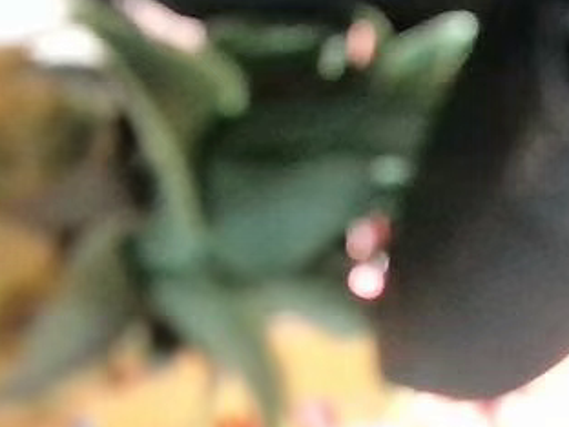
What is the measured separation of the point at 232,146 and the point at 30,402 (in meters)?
0.055

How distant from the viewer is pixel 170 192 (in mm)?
97

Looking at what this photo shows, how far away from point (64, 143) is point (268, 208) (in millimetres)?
38

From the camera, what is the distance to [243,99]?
0.329ft

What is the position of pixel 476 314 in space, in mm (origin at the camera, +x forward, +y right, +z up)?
(63, 23, -12)

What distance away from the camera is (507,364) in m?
0.067

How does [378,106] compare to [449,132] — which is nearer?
[449,132]

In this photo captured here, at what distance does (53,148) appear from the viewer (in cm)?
10.3

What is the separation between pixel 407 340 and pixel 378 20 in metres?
0.046

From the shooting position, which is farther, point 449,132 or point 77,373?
point 77,373

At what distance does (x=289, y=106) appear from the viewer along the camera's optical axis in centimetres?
10.1

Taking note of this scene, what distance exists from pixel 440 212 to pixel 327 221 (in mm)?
38

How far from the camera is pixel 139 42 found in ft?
0.285

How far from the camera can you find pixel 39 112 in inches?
4.10

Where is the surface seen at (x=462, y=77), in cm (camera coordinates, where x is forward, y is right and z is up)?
(6.2, 2.1, 1.6)

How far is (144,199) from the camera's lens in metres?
0.100

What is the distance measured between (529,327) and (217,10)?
0.055 m

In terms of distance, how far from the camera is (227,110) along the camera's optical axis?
0.100m

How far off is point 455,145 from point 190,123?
52mm

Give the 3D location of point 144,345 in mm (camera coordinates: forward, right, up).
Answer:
(101, -24, -23)
